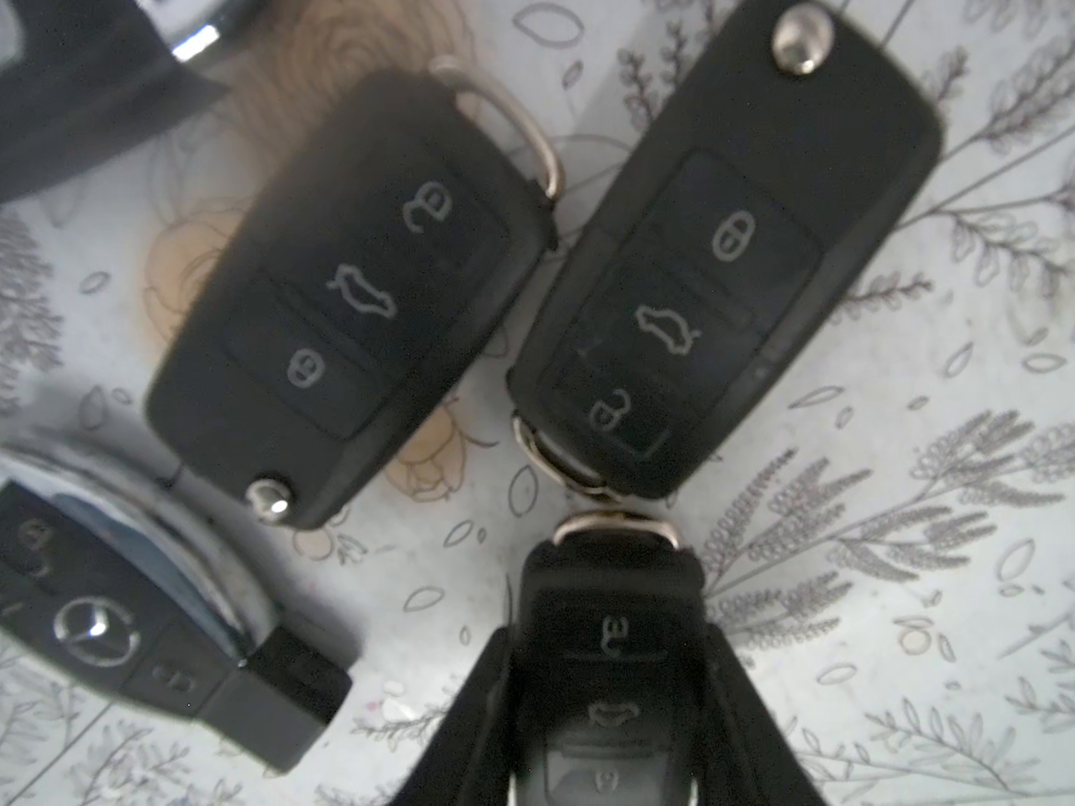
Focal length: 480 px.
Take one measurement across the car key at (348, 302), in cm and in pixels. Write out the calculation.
True span: about 7.1 cm
Endpoints: (219, 486), (501, 87)
Span in the image = sqrt((501 - 219)^2 + (486 - 87)^2) = 489 px
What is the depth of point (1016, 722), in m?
0.100
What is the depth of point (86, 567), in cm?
7.9
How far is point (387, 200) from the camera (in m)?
0.061
